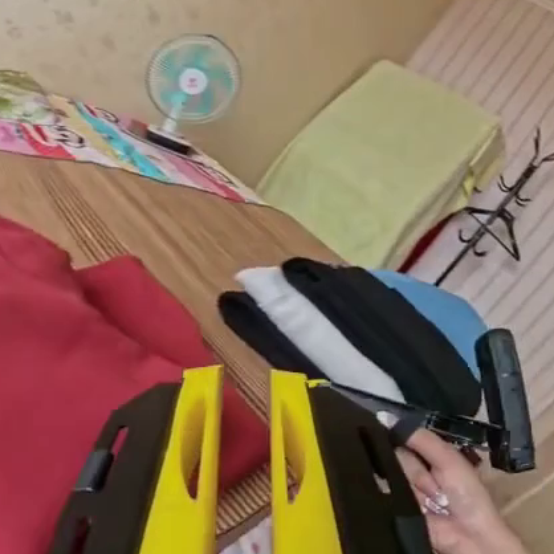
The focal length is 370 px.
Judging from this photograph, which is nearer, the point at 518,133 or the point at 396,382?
the point at 396,382

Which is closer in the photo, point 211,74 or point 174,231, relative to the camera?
point 174,231

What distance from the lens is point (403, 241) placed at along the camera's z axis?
2199 mm

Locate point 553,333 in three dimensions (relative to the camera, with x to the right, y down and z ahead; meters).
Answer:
(1.883, 0.262, 2.154)

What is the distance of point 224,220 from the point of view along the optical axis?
1.034 metres

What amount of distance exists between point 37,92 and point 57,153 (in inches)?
17.09

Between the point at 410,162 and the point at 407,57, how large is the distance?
112.2cm

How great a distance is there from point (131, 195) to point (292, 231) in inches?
25.23

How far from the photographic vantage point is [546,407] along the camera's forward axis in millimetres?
2109

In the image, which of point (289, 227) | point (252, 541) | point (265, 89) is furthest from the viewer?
point (265, 89)

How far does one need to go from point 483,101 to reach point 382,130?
3.176 ft

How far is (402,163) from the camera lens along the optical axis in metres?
2.177

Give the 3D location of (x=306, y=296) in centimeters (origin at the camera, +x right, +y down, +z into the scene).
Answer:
(4.6, 2.8, 57.3)

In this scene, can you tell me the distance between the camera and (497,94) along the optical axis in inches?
94.42

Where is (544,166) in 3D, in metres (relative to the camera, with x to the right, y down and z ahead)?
(1.822, -0.871, 2.235)

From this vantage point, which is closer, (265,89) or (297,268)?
(297,268)

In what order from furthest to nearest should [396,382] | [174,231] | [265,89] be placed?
1. [265,89]
2. [174,231]
3. [396,382]

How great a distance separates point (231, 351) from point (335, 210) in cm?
187.4

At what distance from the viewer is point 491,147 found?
2137mm

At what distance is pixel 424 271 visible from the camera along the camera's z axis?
8.261 feet

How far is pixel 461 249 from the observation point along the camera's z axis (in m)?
2.377

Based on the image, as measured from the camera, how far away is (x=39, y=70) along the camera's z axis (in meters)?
1.186

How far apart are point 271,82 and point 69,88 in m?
1.074
